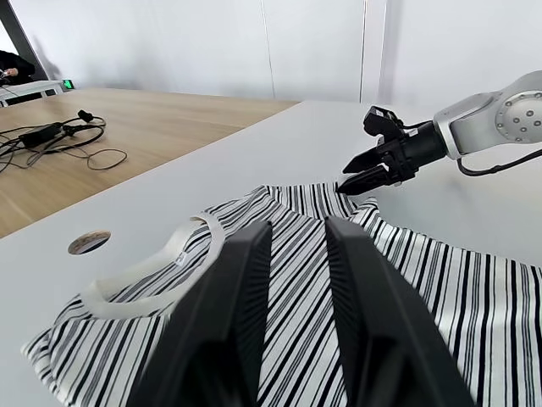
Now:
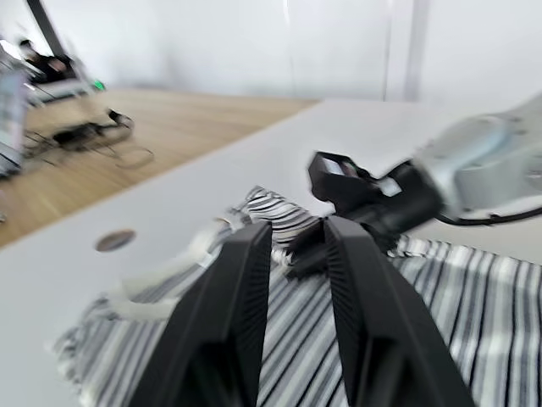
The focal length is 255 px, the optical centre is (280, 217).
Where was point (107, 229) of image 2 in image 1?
[82, 232]
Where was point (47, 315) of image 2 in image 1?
[18, 319]
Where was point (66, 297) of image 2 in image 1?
[38, 299]
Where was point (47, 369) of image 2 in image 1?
[20, 370]
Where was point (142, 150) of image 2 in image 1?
[115, 151]
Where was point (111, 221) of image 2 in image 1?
[84, 223]
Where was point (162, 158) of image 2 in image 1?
[136, 158]
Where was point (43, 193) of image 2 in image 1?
[11, 197]
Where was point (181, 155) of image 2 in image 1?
[157, 156]
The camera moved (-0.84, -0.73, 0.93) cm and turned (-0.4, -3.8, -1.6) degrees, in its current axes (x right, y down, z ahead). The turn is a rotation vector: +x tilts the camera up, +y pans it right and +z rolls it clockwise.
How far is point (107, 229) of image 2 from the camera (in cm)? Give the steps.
Match in image 1: (82, 232)
Lens distortion: small
Without the rotation = (82, 232) rotated by (0.4, 3.8, 1.6) degrees = (108, 225)
Shift in y = 225 - 229 = -4 px, too small to triangulate
Depth by eye ≈ 36.0 cm
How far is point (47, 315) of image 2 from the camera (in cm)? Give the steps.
Match in image 1: (18, 319)
Lens distortion: small
Without the rotation = (18, 319) rotated by (0.4, 3.8, 1.6) degrees = (49, 304)
Shift in y = 304 - 315 = -11 px
Pixels from centre = 304 - 217 = 87 px
Depth = (focal length · move down - pixels from centre · move ahead) / shift = (255 · (-0.73) - 87 · 0.93) / (-11) = (-186.15 - 80.91) / (-11) = -267.06 / (-11) = 24.3 cm
